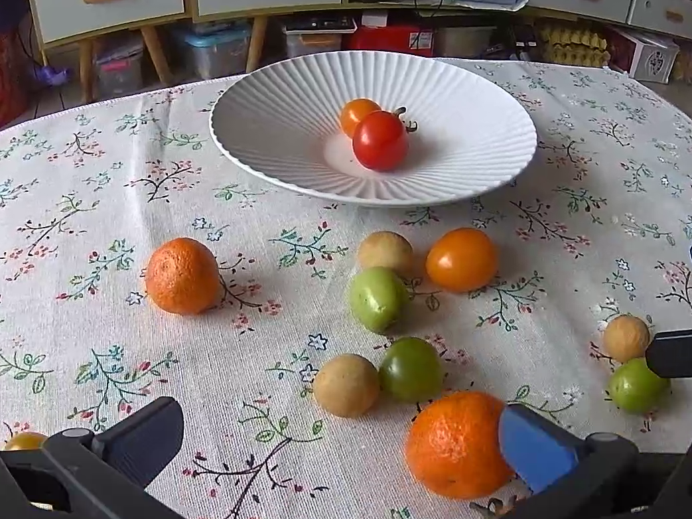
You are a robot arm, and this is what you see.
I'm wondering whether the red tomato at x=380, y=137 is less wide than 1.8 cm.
No.
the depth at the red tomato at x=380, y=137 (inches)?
11.4
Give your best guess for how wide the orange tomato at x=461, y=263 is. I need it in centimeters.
3.6
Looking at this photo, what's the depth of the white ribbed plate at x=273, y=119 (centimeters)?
32.3
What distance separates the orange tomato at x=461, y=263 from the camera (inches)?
9.3
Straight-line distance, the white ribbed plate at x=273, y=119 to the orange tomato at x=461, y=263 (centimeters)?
17.1
